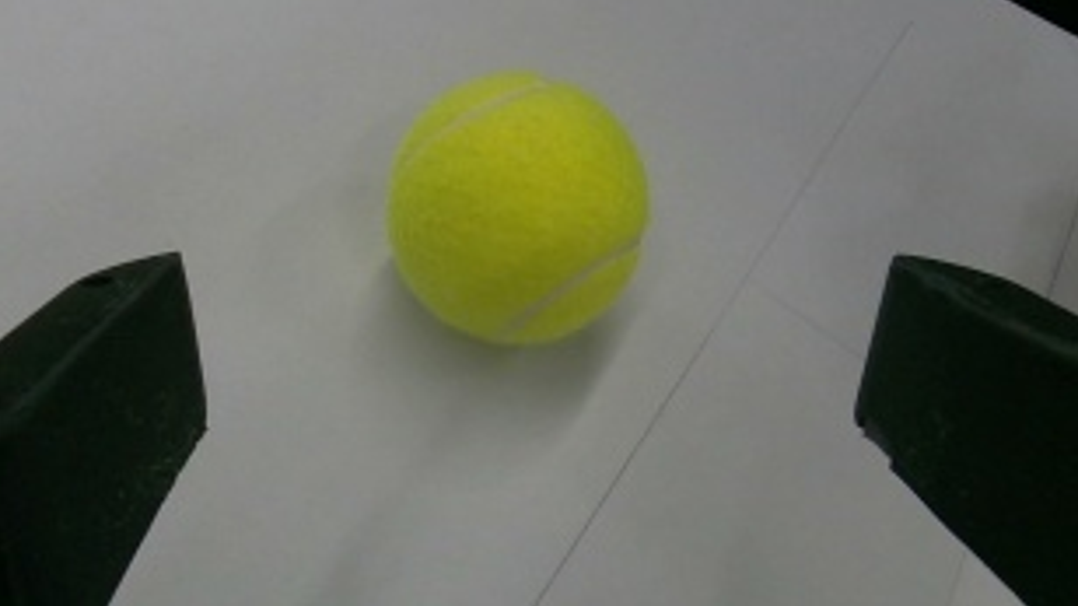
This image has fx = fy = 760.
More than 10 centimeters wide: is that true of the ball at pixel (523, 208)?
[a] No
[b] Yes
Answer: [a]
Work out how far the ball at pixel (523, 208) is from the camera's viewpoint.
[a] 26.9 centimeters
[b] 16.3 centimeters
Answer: [b]
